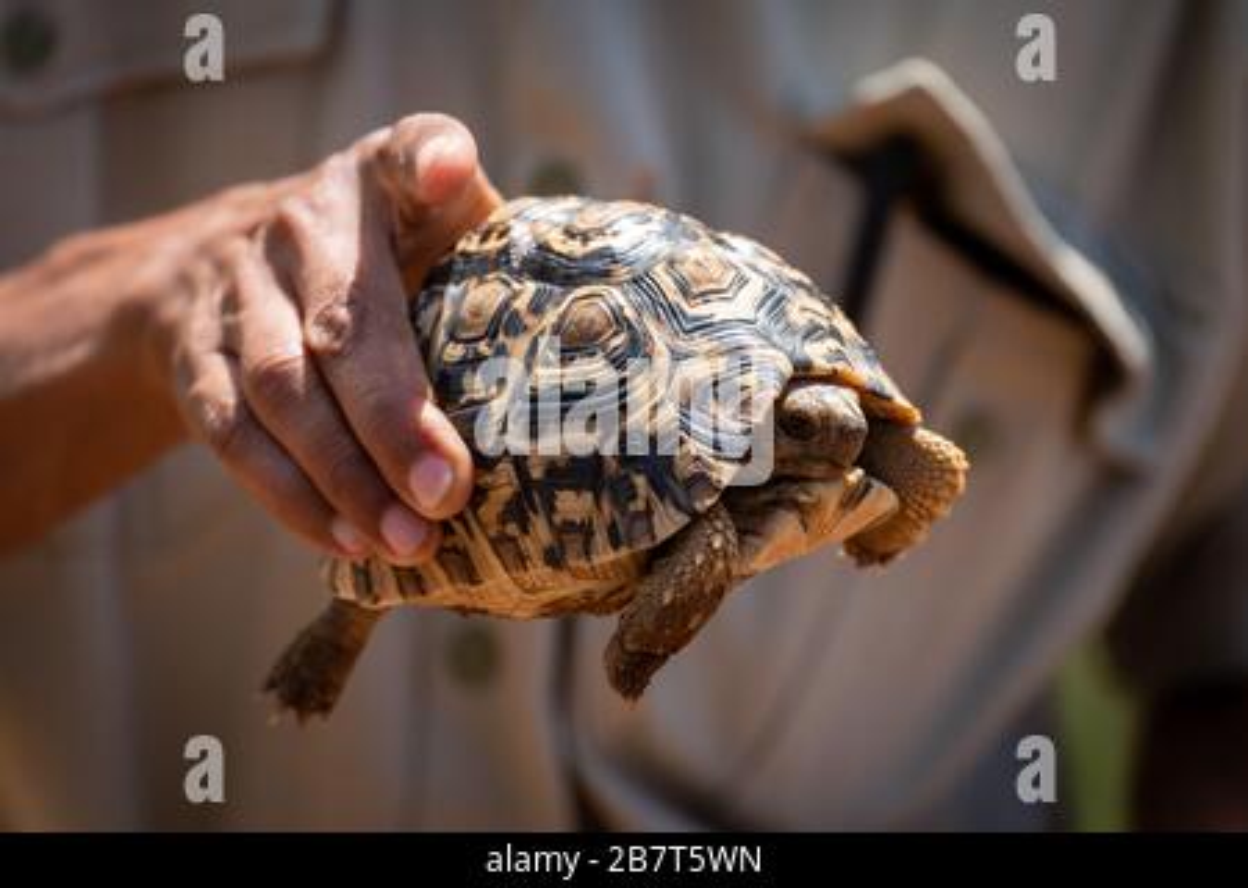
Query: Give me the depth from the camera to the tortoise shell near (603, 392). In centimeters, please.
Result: roughly 54.3 centimeters
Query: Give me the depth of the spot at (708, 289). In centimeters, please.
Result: roughly 55.7 centimeters
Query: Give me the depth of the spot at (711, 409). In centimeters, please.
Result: roughly 54.3 centimeters
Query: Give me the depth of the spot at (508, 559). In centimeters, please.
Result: roughly 54.4 centimeters
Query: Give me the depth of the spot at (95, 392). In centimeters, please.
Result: roughly 69.1 centimeters
